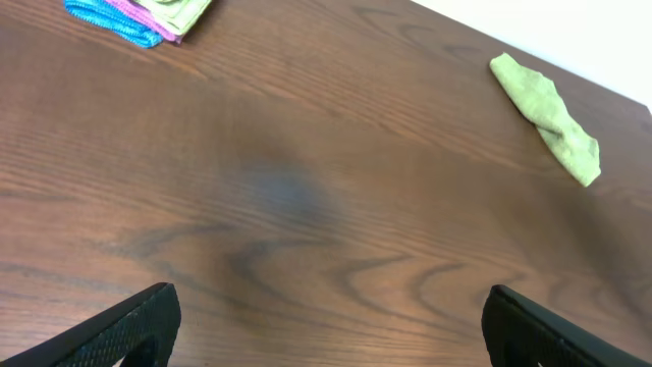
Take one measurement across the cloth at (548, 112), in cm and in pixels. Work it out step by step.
Actual span ≈ 30.0 cm
Endpoints: (504, 53), (596, 176)
Apparent span = √((596 − 504)² + (176 − 53)²) = 154 px
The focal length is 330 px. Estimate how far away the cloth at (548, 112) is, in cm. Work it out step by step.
Distance = focal length × actual span / apparent span = 330 × 30.0 / 154 = 64.3 cm
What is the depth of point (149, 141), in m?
0.347
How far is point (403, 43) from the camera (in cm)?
59.1
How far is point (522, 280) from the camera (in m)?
0.464
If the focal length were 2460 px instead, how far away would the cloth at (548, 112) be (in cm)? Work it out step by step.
Distance = focal length × actual span / apparent span = 2460 × 30.0 / 154 = 479.2 cm
